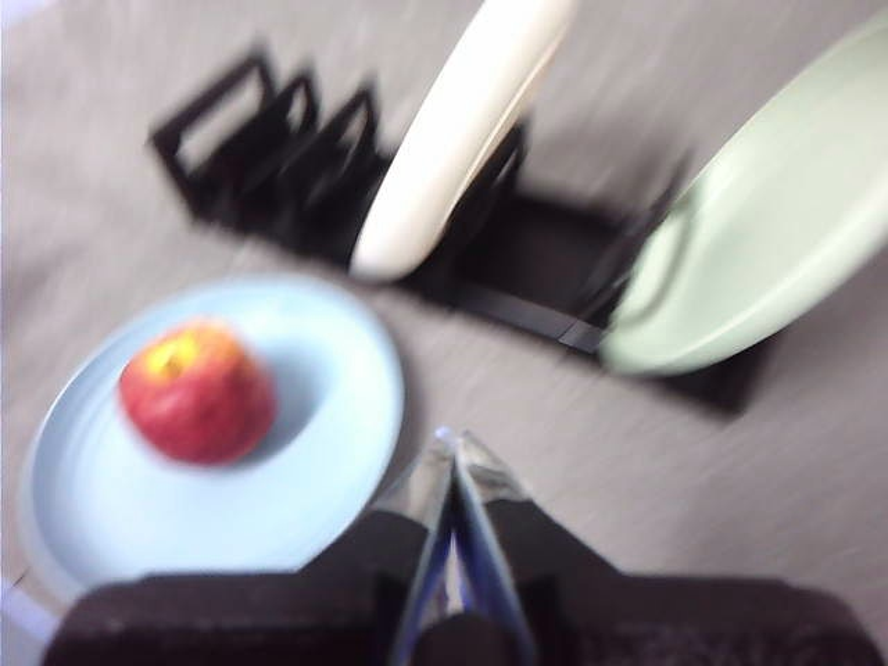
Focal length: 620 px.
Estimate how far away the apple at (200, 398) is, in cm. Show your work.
Physical span ≈ 7.4 cm
Edges: (153, 341), (246, 453)
Span in the image = √((246 − 153)² + (453 − 341)²) = 146 px
Distance = focal length × physical span / span in the image = 620 × 7.4 / 146 = 31.4 cm
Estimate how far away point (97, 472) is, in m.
0.347
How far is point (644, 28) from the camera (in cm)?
58.9
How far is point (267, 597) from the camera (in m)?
0.055
